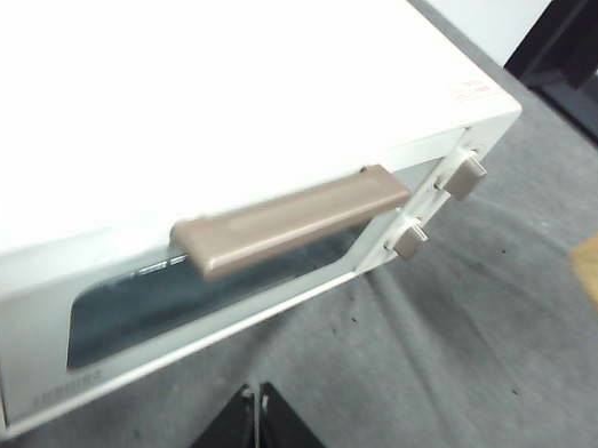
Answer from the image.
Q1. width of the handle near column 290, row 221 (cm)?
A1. 2.6 cm

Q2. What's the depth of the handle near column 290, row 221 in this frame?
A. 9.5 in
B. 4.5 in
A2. A

